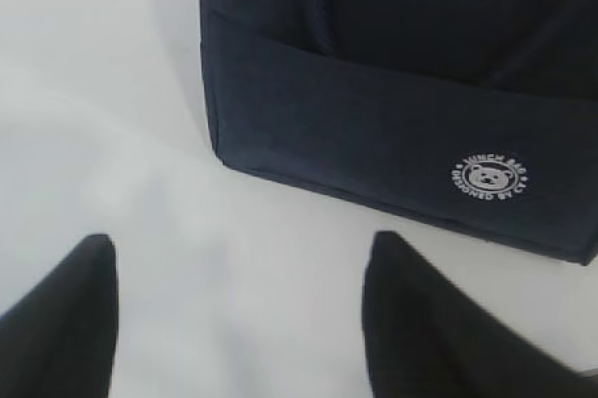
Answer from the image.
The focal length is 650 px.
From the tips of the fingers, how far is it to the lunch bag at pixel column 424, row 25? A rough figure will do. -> Around 18 centimeters.
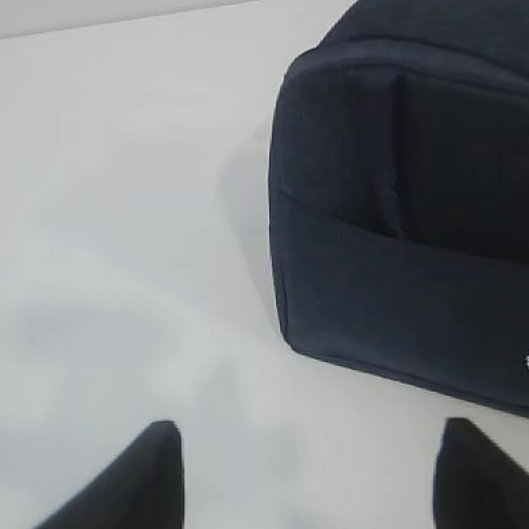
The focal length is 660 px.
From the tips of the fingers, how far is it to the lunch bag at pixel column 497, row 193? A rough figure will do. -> Around 18 centimeters.
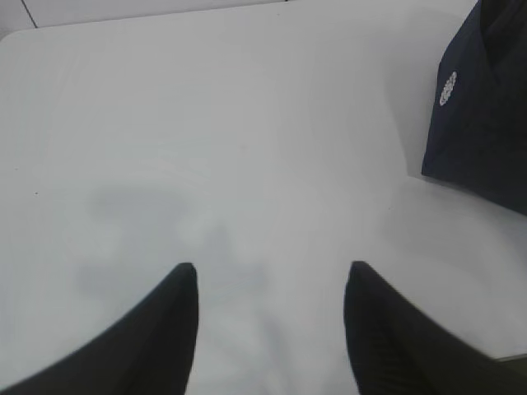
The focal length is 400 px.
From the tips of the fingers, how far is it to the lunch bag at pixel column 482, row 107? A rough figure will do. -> Around 29 centimeters.
